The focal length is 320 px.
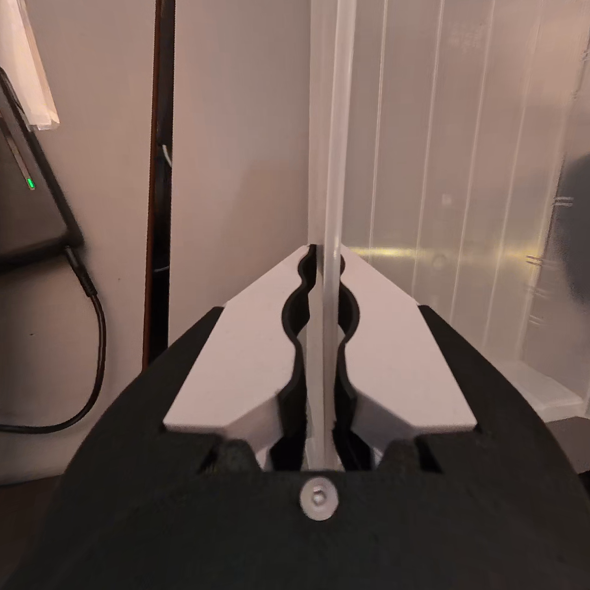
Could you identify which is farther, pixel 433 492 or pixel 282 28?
pixel 282 28

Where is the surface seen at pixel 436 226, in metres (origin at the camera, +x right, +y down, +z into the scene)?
(0.093, -0.045, 0.197)

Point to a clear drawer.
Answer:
[454, 146]

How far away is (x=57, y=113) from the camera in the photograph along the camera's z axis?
0.220 m

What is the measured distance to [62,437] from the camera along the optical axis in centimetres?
20.5

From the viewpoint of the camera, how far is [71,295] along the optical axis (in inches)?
8.39

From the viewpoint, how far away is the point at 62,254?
0.210 meters

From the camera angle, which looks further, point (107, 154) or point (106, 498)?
point (107, 154)

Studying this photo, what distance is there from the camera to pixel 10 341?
20.3 cm

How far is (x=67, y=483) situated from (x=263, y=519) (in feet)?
0.117

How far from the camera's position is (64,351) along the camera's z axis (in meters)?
0.209

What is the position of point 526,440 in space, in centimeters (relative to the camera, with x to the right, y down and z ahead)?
(4.5, 2.8, 5.9)

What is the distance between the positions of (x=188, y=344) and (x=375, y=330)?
0.049m

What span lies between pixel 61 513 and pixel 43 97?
26.5cm

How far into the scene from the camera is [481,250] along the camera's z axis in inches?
8.14

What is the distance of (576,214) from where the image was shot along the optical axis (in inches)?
7.61

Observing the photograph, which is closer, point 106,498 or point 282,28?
point 106,498

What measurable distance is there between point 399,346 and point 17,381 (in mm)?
225
